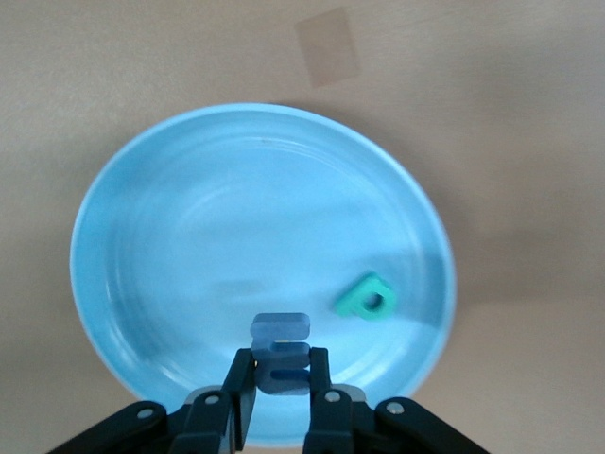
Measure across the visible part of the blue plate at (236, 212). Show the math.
True span ≈ 18.8 cm
Edges: (70, 261), (450, 250)
Span in pixels = √((450 - 70)² + (261 - 250)²) = 380 px
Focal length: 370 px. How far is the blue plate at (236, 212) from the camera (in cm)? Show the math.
Depth = focal length · true span / span in pixels = 370 · 18.8 / 380 = 18.3 cm
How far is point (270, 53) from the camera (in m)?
0.172
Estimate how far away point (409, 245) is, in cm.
19.0
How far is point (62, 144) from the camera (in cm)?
19.3
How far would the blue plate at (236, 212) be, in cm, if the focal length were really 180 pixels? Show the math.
Depth = focal length · true span / span in pixels = 180 · 18.8 / 380 = 8.9 cm
